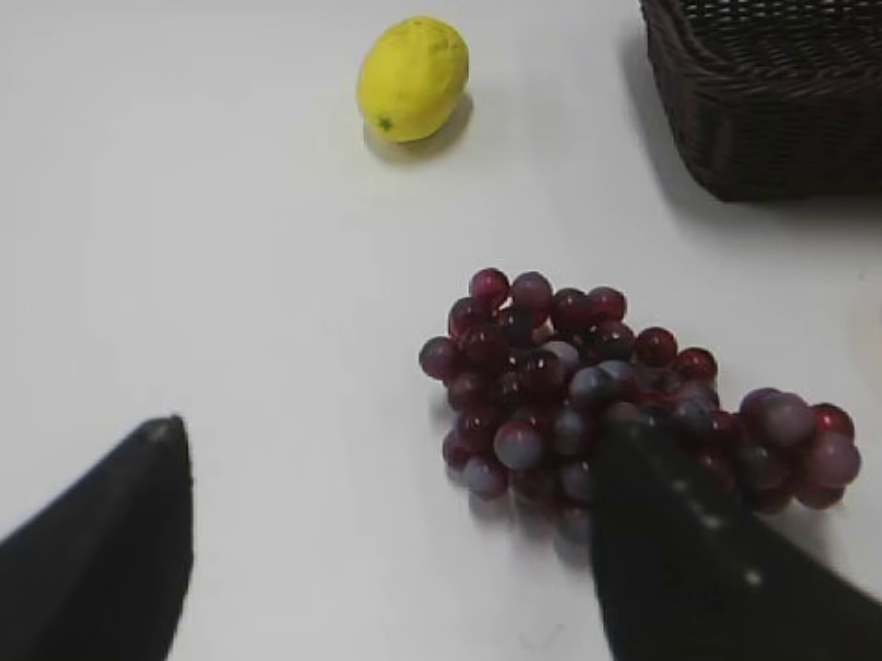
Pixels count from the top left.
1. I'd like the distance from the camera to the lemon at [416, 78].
approx. 46.0 cm
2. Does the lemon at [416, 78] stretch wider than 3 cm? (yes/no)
yes
